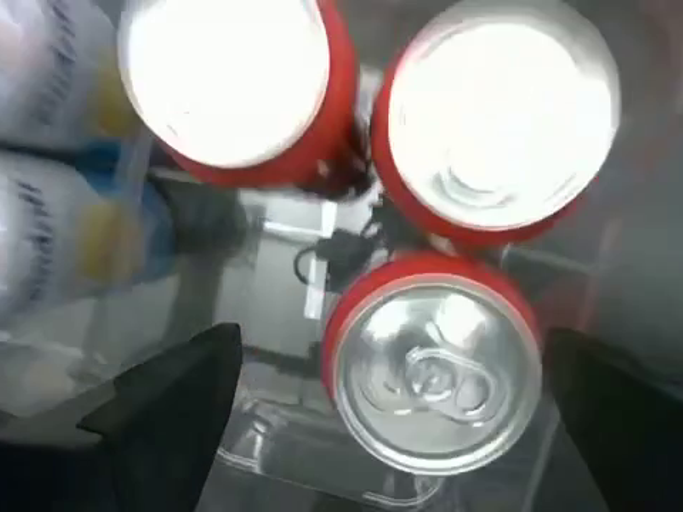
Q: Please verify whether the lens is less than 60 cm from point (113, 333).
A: yes
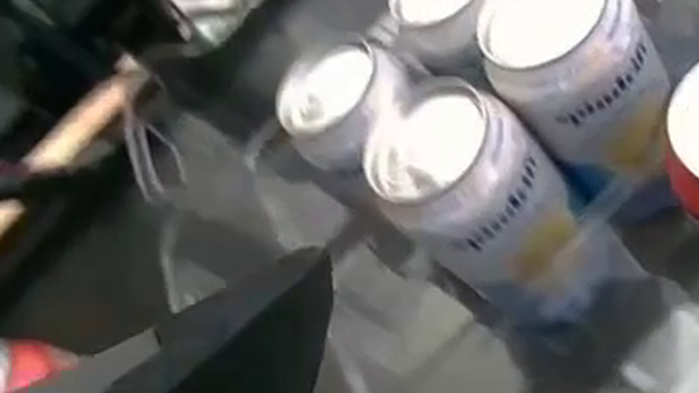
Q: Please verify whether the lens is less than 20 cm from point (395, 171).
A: no
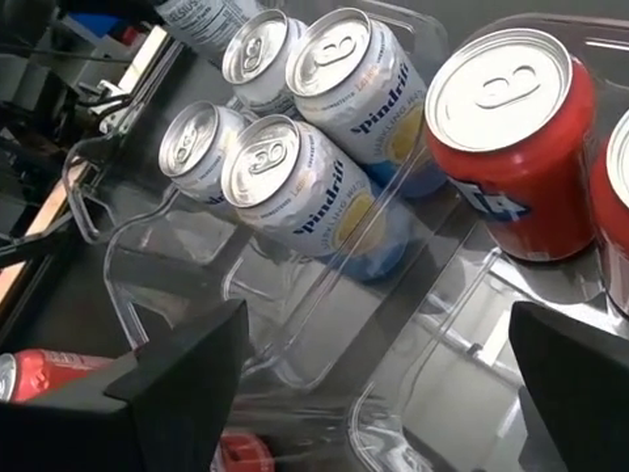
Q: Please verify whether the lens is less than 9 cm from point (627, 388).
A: yes
